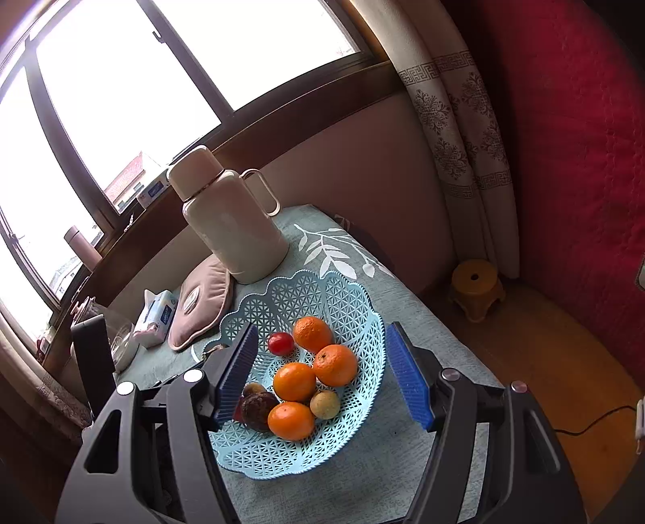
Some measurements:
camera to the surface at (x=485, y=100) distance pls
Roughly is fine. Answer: I'd estimate 48 cm.
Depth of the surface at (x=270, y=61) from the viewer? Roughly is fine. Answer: It's about 57 cm away.
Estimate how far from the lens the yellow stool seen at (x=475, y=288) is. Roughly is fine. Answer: About 80 cm from the camera.
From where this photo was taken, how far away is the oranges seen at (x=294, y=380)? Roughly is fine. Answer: 20 cm or so.
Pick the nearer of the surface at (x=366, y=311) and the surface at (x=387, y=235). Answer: I'd say the surface at (x=366, y=311).
